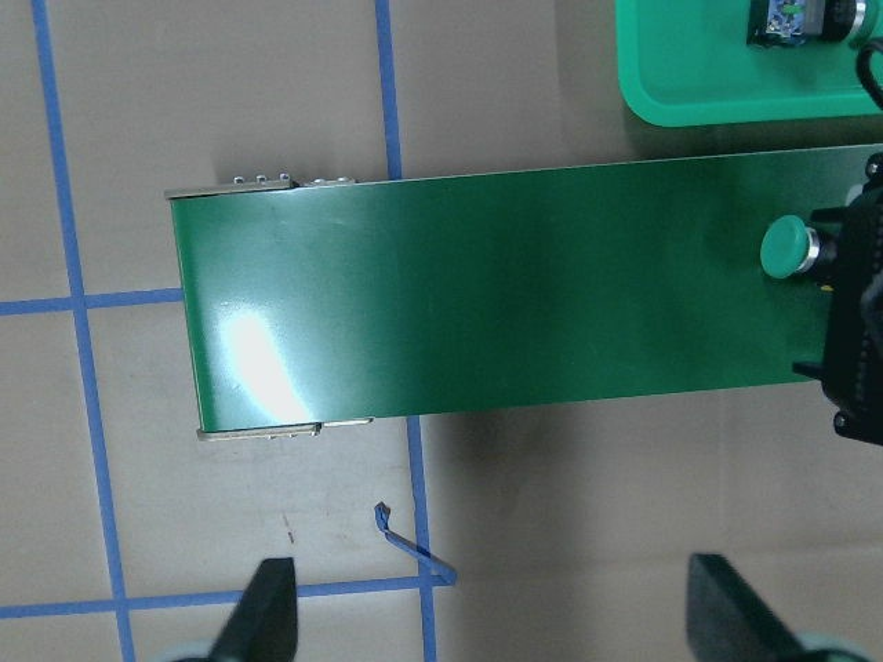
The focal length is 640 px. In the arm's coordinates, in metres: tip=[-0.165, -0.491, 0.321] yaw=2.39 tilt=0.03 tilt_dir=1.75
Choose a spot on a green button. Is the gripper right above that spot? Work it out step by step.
Green button: at (787, 240)
Spot straight below the gripper: (456, 375)
Offset right in the image ≈ 0.199 m
Offset up in the image ≈ 0.085 m
Image right, in the arm's axes = (cos(yaw), sin(yaw)) = (cos(2.39), sin(2.39)) = (-0.731, 0.683)
Image up, in the arm's axes = (-sin(yaw), cos(yaw)) = (-0.683, -0.731)
Move = offset right * image right + offset up * image up = 0.199 * (-0.731, 0.683) + 0.085 * (-0.683, -0.731) = (-0.204, 0.074) m
New position = tip + move = (-0.165, -0.491) + (-0.204, 0.074) = (-0.369, -0.417) m
Length of the move = sqrt((-0.204)^2 + 0.074^2) = 0.217 m
Lined up (within 0.02 m)? 0.217 >= 0.02, so no
